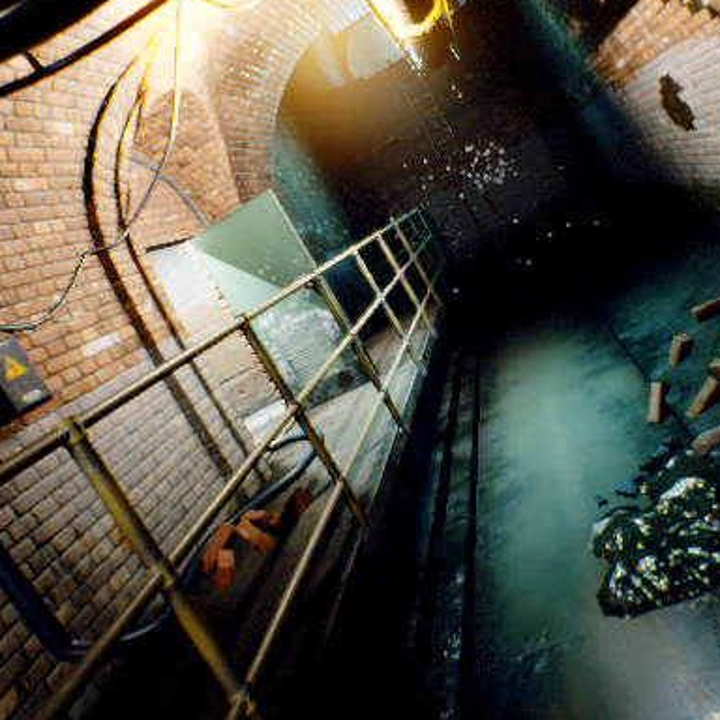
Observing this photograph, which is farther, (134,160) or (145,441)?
(134,160)

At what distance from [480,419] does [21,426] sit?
4256mm

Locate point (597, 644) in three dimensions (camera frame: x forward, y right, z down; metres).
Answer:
(3.06, 1.17, 1.36)

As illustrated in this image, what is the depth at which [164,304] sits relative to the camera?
184 inches

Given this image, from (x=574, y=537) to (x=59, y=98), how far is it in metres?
4.40

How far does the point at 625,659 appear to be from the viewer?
9.48 ft

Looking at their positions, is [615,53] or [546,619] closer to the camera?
[546,619]

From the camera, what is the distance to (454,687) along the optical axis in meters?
3.21

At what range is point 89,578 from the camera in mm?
3476

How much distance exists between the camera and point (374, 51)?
2445 cm

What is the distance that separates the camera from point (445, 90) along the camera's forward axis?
37.1 feet

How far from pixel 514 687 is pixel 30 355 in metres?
3.14

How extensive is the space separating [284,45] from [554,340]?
4.84 m

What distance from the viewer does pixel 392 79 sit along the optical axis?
11.4 meters

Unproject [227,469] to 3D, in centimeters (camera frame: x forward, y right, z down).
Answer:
(475, -96, 77)

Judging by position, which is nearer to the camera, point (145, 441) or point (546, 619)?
point (546, 619)

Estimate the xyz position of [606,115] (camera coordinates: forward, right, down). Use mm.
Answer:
(7685, 3443, -3416)

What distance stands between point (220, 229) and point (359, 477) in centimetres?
323

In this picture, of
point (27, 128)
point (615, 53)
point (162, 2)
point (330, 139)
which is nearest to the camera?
point (162, 2)

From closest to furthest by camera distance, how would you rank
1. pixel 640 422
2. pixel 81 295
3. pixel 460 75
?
pixel 81 295 → pixel 640 422 → pixel 460 75

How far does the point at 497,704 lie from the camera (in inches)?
123

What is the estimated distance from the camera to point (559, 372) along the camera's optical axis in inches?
247

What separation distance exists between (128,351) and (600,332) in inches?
192
